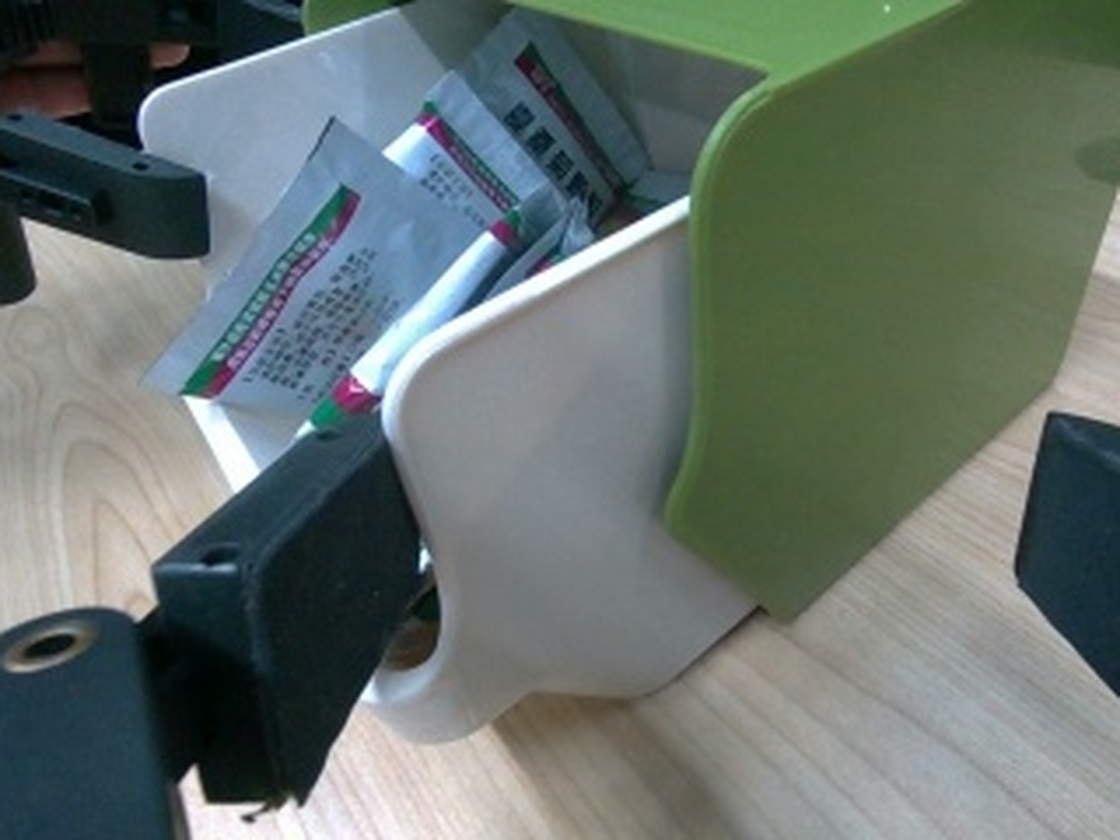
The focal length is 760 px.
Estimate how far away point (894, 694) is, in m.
0.167
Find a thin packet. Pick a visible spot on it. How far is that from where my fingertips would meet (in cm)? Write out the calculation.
Where the fingertips would meet: pixel (703, 463), depth ≈ 11.2 cm
Thin packet: pixel (358, 239), depth ≈ 16.6 cm
Ahead = object depth - fingertip depth = 16.6 - 11.2 = 5.4 cm
Right of the fingertips ≈ -7.1 cm
Down from the fingertips ≈ -4.6 cm
Distance = sqrt(ahead^2 + right^2 + down^2) = sqrt(5.4^2 + (-7.1)^2 + (-4.6)^2) = 10.0 cm
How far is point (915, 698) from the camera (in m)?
0.165
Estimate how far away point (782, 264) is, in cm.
11.0
